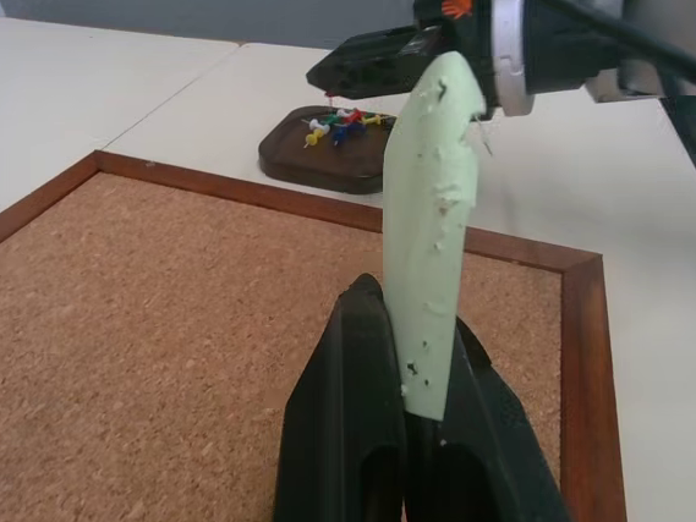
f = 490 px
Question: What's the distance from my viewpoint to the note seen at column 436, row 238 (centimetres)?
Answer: Looks like 6.5 centimetres.

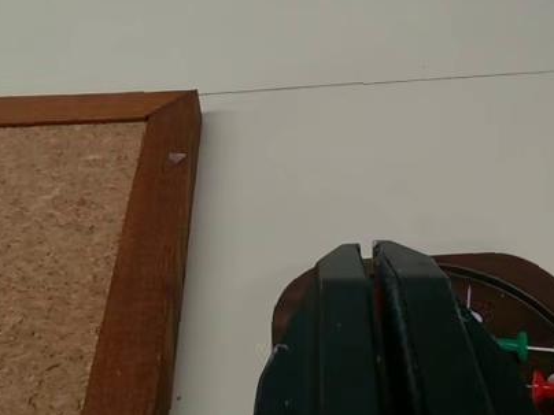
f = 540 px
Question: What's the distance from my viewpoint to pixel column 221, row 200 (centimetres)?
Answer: Looks like 20.3 centimetres.

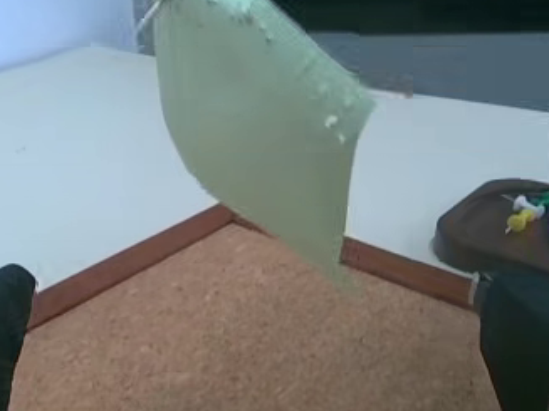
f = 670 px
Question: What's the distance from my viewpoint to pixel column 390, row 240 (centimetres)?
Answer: Looks like 32.7 centimetres.

